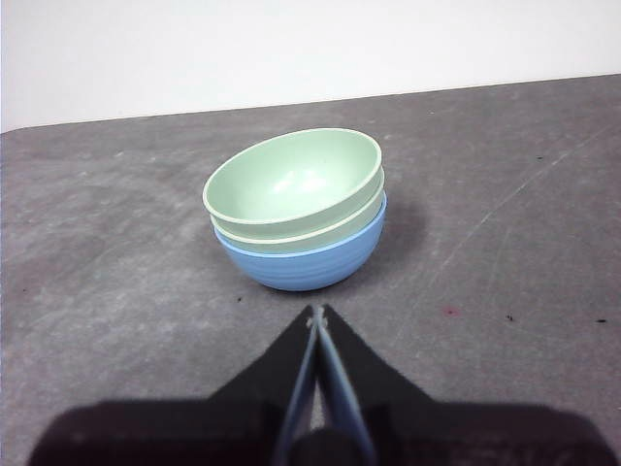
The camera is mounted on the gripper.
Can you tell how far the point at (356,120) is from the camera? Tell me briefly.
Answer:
The depth is 0.652 meters.
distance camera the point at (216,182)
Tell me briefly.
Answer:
0.336 meters.
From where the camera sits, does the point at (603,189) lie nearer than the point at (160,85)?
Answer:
Yes.
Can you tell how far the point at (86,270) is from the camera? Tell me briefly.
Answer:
0.411 meters.
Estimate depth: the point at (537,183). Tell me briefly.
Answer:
0.417 meters from the camera.
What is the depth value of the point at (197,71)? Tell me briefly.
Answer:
It's roughly 0.786 meters from the lens.
